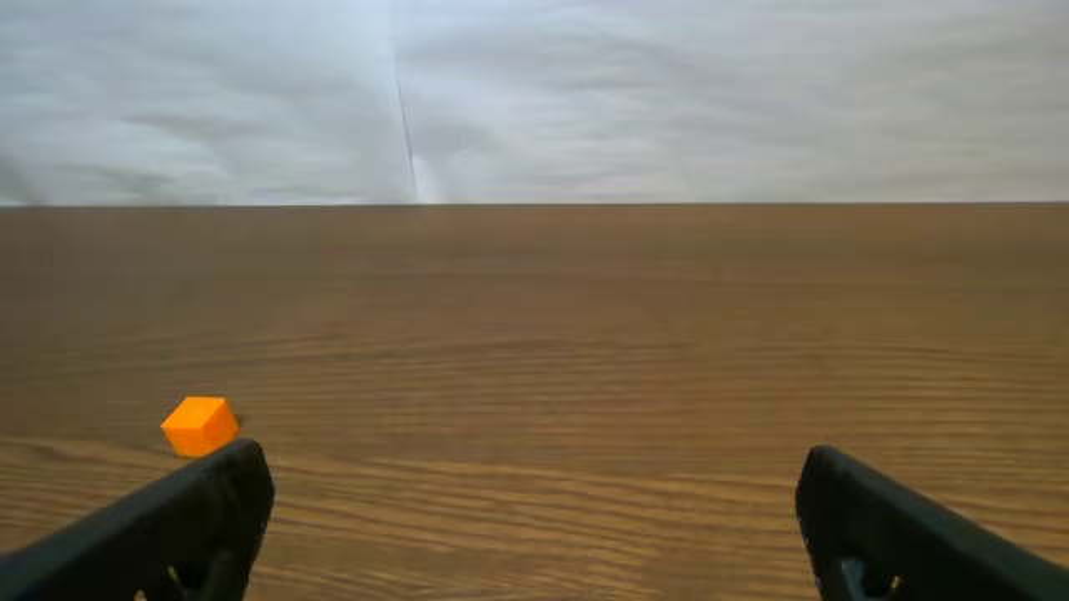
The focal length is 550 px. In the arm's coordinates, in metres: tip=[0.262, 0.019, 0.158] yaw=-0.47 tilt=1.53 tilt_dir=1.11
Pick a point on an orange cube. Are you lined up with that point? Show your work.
Orange cube: pixel (197, 426)
Where the gripper would land if lowered straight down: below the image
Offset right in the image ≈ -0.211 m
Offset up in the image ≈ 0.168 m
Image right, in the arm's axes = (cos(yaw), sin(yaw)) = (cos(-0.47), sin(-0.47)) = (0.892, -0.453)
Image up, in the arm's axes = (-sin(yaw), cos(yaw)) = (0.453, 0.892)
Move = offset right × image right + offset up × image up = -0.211 × (0.892, -0.453) + 0.168 × (0.453, 0.892) = (-0.112, 0.245) m
Goal = tip + move = (0.262, 0.019) + (-0.112, 0.245) = (0.150, 0.264) m
Distance to move = √((-0.112)² + 0.245²) = 0.269 m
Lined up (within 0.02 m)? 0.269 ≥ 0.02, so no
